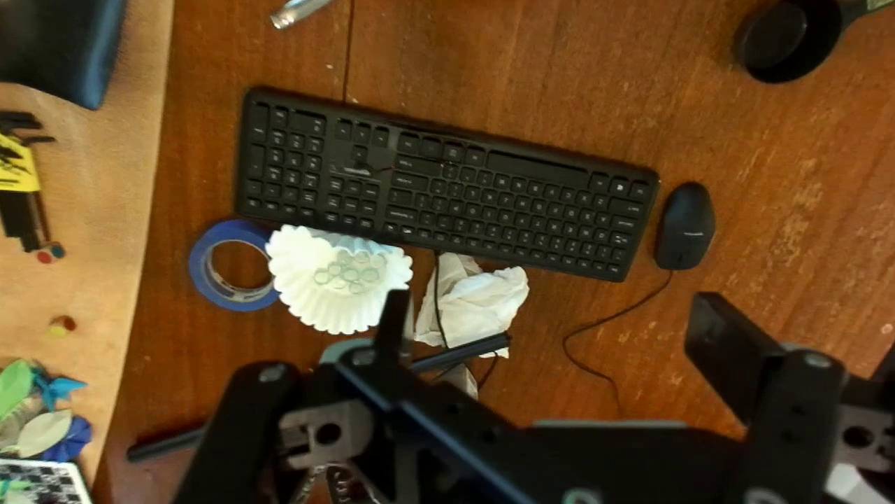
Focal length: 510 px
Looking at the picture, what's the actual width of the keyboard?
Options: 83 mm | 335 mm | 132 mm | 211 mm
132 mm
To grasp the mouse, what opening width is needed?
Options: 192 mm | 107 mm | 60 mm
60 mm
Length of the mouse (longest side)?
Options: 190 mm | 31 mm | 103 mm | 56 mm
103 mm
From this vantage point, how far off is the white cloth?
Options: 294 mm | 617 mm
617 mm
